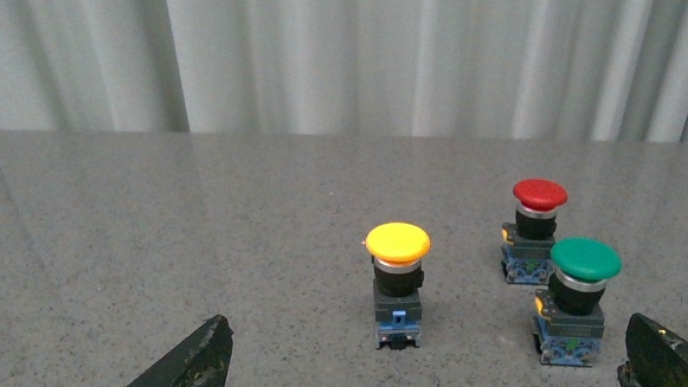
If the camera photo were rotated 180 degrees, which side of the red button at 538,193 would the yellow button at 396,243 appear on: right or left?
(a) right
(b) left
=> (a) right
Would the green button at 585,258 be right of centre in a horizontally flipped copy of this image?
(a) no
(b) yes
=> (a) no
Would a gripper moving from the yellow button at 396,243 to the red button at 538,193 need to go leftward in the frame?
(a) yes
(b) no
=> (b) no
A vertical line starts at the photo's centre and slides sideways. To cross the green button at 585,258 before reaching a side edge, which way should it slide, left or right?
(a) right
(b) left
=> (a) right
